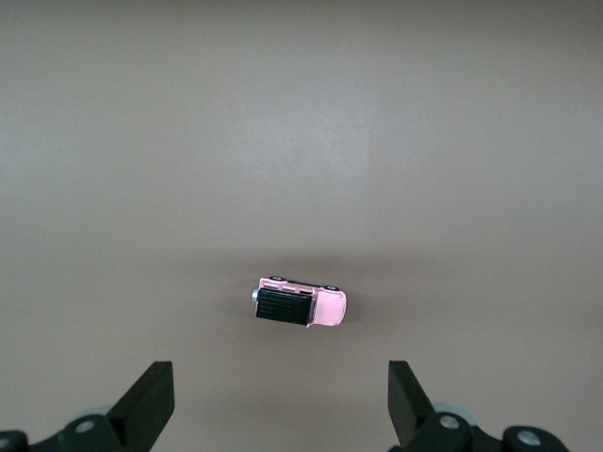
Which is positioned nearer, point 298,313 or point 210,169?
point 298,313

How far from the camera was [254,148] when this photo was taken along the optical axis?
522 millimetres

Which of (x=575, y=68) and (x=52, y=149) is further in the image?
(x=52, y=149)

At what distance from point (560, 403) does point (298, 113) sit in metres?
0.579

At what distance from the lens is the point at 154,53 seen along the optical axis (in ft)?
1.687

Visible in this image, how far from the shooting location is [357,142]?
20.34 inches

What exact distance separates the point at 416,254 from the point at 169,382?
43.9cm

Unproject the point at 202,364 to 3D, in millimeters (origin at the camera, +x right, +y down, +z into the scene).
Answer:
(-157, 206, 557)

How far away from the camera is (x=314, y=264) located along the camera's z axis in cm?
53.6

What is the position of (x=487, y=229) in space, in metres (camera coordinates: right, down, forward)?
(0.263, -0.001, 0.522)

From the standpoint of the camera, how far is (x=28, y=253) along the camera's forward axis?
55.0 cm

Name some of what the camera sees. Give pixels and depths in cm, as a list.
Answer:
- pink jeep toy [300, 304]: 48.6 cm

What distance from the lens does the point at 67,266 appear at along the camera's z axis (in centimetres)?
54.9

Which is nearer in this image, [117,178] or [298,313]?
[298,313]

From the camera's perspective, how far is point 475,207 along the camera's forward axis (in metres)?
0.520

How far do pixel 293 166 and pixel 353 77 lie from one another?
149 mm

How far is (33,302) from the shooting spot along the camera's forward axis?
557 mm

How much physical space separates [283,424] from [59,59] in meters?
0.633
